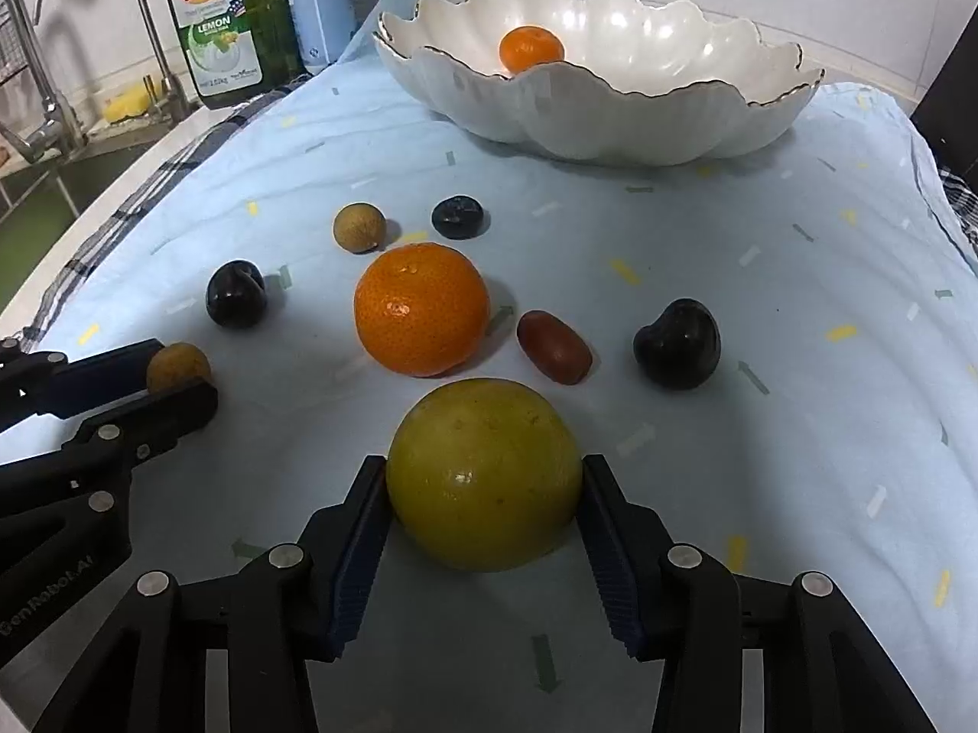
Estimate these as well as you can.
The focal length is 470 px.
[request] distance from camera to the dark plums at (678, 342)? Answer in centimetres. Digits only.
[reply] 13.8
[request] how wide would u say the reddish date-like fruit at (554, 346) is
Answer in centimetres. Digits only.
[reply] 1.7
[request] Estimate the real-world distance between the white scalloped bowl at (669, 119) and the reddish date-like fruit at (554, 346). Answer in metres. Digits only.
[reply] 0.113
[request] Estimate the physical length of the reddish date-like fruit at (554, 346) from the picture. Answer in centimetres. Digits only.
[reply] 3.0
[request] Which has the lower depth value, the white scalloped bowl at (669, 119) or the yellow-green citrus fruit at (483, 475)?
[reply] yellow-green citrus fruit
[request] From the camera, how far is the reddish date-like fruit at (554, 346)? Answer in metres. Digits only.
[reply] 0.150
